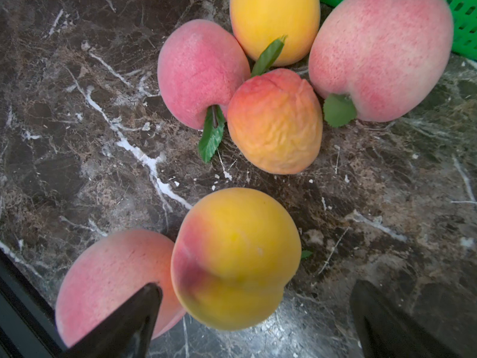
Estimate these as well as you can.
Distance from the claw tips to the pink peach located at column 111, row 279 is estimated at 86 mm.
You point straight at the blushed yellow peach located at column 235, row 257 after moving 11 mm to the left and 10 mm up.
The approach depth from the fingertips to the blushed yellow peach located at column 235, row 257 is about 10 mm.
